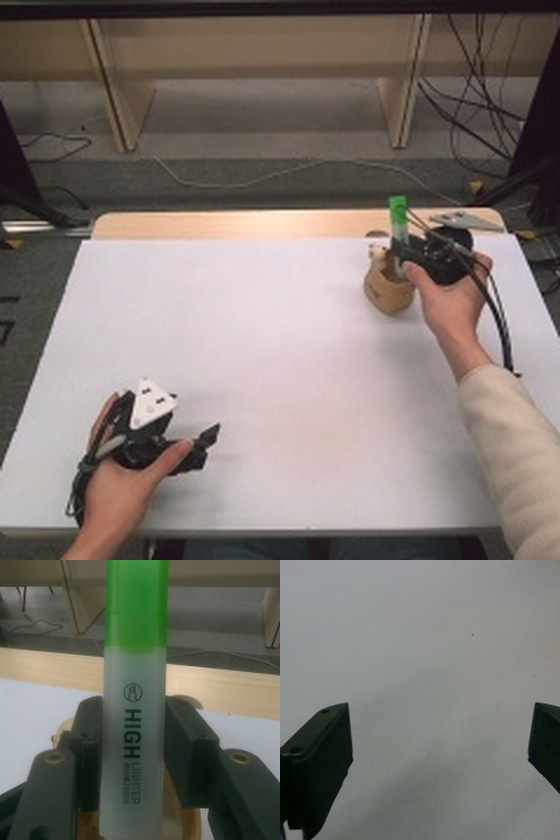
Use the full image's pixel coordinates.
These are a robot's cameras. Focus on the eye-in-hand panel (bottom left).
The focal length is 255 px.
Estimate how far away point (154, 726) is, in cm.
8.7
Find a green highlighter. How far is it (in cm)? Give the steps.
Position in the image: (133, 705)
Endpoints: (102, 699), (164, 700)
Apparent size = sqrt((164 - 102)^2 + (700 - 699)^2) = 62 px
True size ≈ 2.1 cm
Distance = focal length * true size / apparent size = 255 * 2.1 / 62 = 8.6 cm
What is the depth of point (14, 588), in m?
2.580
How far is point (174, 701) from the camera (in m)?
0.092
